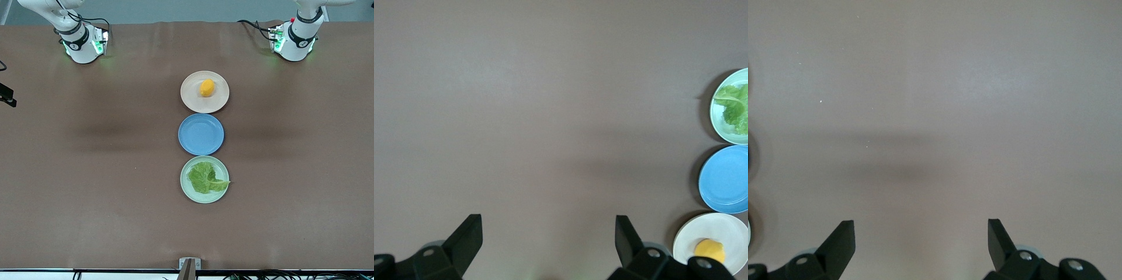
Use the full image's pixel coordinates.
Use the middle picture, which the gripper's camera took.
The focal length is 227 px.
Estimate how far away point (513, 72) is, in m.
0.59
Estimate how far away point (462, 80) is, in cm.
59.0
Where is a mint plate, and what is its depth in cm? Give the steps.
Position in the image: (718, 124)
Edges: (728, 76), (728, 142)
Size in pixels = 142 - 76 = 66 px
True size ≈ 17.0 cm
Depth = focal length × true size / size in pixels = 227 × 17.0 / 66 = 58.5 cm
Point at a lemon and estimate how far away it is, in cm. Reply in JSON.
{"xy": [709, 250], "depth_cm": 64.8}
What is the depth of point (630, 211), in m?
0.66
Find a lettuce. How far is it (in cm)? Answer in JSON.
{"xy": [736, 108], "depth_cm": 58.5}
